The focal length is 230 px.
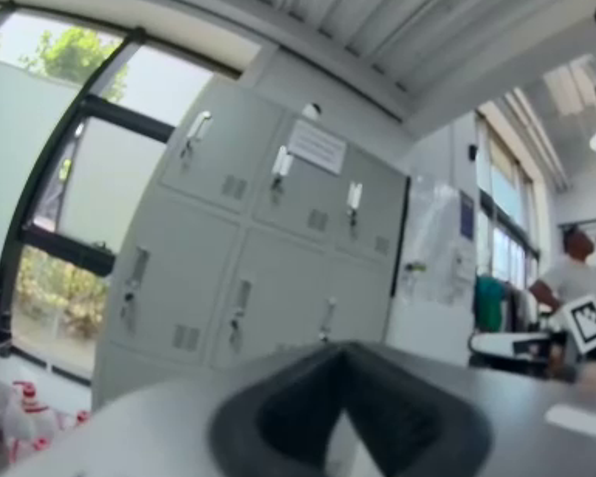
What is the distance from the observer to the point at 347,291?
2.643 feet

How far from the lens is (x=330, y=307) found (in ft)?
2.540

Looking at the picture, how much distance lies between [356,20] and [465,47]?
759 mm

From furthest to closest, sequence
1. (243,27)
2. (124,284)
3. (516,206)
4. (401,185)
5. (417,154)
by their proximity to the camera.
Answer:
(516,206), (417,154), (243,27), (401,185), (124,284)

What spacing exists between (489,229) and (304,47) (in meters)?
3.083

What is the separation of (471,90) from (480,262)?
2.140 metres

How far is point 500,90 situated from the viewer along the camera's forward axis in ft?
3.210

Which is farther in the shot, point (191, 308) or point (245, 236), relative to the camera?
point (245, 236)

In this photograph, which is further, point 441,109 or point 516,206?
point 516,206

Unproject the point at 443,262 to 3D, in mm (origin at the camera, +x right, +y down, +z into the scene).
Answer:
(725, 128, 1025)

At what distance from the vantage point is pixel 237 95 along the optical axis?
0.743 m

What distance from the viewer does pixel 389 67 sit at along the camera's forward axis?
1.425 m

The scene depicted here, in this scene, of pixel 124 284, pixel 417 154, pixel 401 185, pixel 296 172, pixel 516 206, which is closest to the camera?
pixel 124 284

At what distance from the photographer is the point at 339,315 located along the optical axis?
78.3 centimetres

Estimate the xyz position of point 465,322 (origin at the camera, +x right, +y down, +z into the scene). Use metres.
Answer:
(0.808, 0.433, 0.935)

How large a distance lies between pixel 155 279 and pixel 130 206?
912 millimetres

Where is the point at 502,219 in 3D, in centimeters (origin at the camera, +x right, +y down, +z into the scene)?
(304.1, -27.3, 267.9)

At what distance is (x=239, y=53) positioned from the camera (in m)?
1.376

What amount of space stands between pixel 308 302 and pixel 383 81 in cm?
172.8

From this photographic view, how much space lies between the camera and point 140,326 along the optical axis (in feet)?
1.873

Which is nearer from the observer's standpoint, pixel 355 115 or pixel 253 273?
pixel 253 273

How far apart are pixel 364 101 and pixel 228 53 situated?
1070 mm

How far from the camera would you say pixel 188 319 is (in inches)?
24.35
